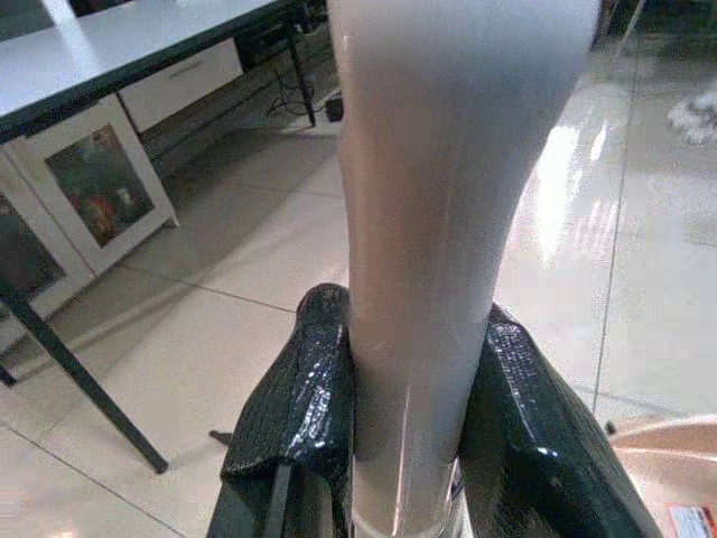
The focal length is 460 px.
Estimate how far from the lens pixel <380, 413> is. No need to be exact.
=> about 7 cm
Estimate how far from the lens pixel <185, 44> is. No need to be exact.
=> about 68 cm
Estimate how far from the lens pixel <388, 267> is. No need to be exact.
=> about 6 cm
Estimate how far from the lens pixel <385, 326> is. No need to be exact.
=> about 6 cm
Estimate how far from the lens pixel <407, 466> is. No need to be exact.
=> about 8 cm
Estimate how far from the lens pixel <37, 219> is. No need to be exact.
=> about 117 cm
